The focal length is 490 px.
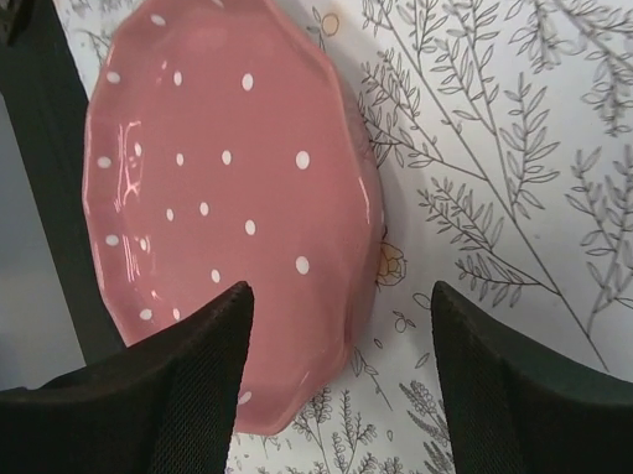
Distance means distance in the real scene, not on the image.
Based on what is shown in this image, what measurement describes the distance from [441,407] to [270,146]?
0.118 metres

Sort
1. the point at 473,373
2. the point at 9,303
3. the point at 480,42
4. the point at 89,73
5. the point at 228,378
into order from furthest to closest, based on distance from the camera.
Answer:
the point at 9,303 > the point at 89,73 > the point at 480,42 > the point at 228,378 > the point at 473,373

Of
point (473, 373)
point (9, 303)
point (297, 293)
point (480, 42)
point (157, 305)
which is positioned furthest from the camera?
point (9, 303)

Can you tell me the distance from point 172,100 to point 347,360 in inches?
5.82

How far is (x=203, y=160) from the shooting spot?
227mm

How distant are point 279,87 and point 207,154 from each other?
0.053m

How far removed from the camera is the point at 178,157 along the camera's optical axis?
23.9 cm

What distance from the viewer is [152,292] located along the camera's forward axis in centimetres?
26.9

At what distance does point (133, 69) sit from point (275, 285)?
0.135m

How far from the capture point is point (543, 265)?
140 mm

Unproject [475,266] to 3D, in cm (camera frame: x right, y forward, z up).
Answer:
(5.1, 15.4, -1.0)

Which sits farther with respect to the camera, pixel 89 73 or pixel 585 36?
pixel 89 73

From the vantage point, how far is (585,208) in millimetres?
130

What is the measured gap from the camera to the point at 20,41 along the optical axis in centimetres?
38.0

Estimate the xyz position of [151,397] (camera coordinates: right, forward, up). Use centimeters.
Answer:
(-2.4, 7.4, -2.4)

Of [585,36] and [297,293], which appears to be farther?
[297,293]

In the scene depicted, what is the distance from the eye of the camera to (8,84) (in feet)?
1.332

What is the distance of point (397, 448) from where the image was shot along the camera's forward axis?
0.184m

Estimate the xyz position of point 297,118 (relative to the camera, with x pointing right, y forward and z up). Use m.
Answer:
(-0.007, 0.186, 0.045)

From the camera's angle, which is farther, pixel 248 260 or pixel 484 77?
pixel 248 260

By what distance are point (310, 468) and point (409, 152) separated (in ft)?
0.480

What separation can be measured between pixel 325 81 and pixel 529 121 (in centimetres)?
7.3

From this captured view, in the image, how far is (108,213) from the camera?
27.9cm
